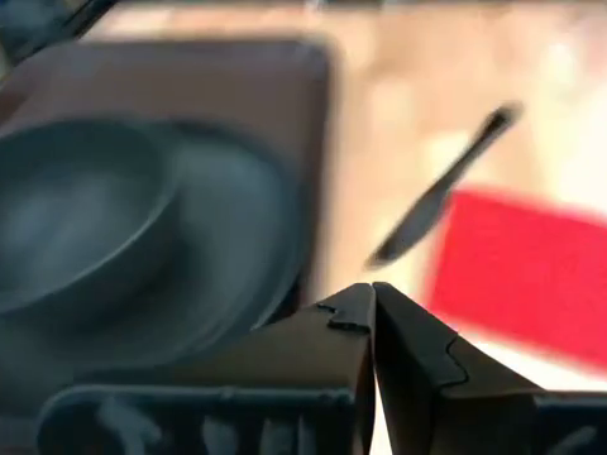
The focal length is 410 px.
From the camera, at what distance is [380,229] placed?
1.012 feet

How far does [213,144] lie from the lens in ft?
1.151

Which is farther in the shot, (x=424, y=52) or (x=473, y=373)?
(x=424, y=52)

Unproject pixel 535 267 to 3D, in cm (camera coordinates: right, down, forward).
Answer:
(15.6, 2.7, 26.7)

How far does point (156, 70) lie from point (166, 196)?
0.322 metres

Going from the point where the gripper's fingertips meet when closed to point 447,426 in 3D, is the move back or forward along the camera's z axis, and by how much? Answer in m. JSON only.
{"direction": "back", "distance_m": 0.056}

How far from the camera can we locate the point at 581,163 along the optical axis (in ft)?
1.102

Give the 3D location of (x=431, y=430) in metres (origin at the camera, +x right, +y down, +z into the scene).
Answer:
(0.019, 0.029, 0.058)

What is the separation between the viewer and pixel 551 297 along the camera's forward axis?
9.93 inches

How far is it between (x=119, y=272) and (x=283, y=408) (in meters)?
0.200

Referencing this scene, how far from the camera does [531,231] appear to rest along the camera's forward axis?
0.286 meters

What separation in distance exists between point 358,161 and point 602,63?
12.28 inches

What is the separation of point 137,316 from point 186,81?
29.8 cm

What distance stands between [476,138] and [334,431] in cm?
37.7

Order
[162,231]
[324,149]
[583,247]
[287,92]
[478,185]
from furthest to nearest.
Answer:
[287,92] > [324,149] > [478,185] > [583,247] > [162,231]

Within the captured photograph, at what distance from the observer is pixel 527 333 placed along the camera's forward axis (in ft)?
0.789

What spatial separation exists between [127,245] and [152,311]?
75mm

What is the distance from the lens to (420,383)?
0.204ft

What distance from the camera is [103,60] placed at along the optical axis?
501 mm

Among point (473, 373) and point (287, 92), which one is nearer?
point (473, 373)

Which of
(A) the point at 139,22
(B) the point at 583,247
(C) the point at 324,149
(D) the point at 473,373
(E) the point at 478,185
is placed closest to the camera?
(D) the point at 473,373

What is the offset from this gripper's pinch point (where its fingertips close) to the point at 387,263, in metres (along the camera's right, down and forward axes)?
(0.045, 0.005, 0.180)

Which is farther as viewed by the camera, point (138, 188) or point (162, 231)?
point (138, 188)

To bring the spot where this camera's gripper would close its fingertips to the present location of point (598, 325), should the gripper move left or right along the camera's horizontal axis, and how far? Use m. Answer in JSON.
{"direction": "right", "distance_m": 0.164}

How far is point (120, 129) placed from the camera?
0.928ft

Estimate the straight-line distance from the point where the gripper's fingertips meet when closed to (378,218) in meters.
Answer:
0.214

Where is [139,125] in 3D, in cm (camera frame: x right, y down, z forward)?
(-10.9, -6.8, 27.6)
